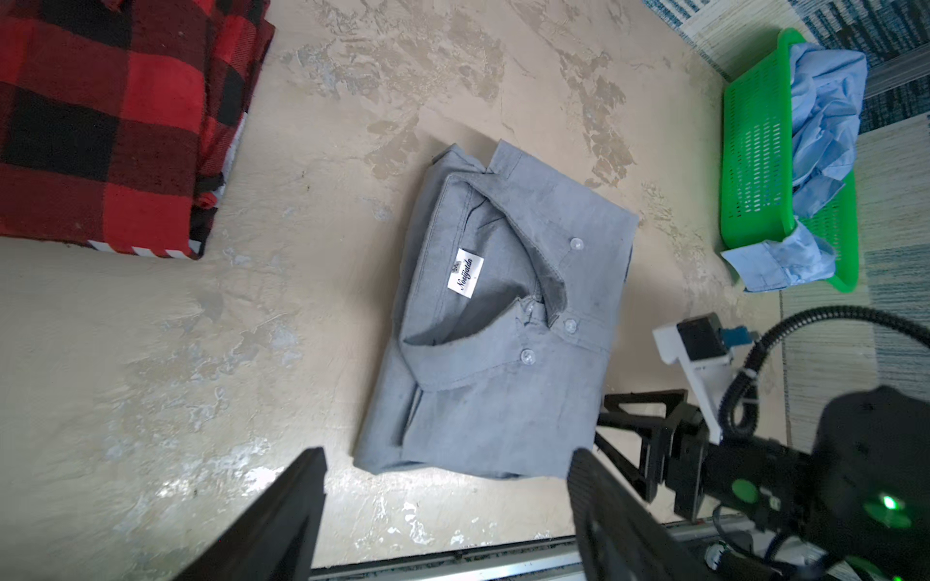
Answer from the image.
Am I closer to the grey shirt near x=503, y=327 or to the folded red-and-black plaid shirt near x=100, y=126?
=> The grey shirt.
